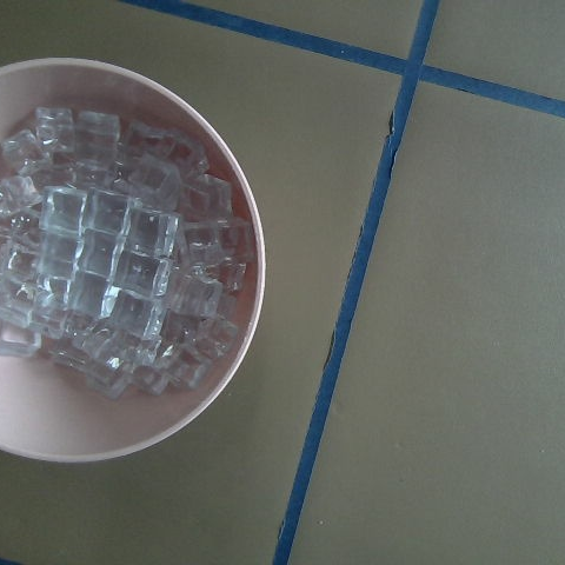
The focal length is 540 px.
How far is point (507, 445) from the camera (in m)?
0.369
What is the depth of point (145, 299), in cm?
31.3
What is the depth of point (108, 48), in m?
0.359
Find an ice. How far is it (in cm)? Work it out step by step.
Position in the image: (15, 341)
Edges: (14, 356), (19, 328)
Size in the image = sqrt((19 - 14)**2 + (356 - 328)**2) = 28 px
Real size ~ 1.8 cm
Distance = focal length * real size / size in the image = 540 * 1.8 / 28 = 34.7 cm
